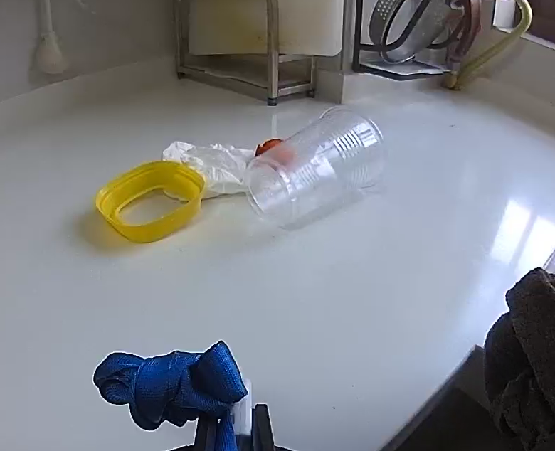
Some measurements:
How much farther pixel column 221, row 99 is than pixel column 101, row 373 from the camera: 44.7 centimetres.
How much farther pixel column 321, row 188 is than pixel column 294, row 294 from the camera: 6.2 centimetres.
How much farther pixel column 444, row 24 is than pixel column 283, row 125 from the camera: 8.8 centimetres.
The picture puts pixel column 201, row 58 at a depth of 64.2 centimetres.
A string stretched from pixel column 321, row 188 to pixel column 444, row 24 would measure 43.9 centimetres.
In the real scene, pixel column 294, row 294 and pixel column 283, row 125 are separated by 27.8 centimetres, point to point.
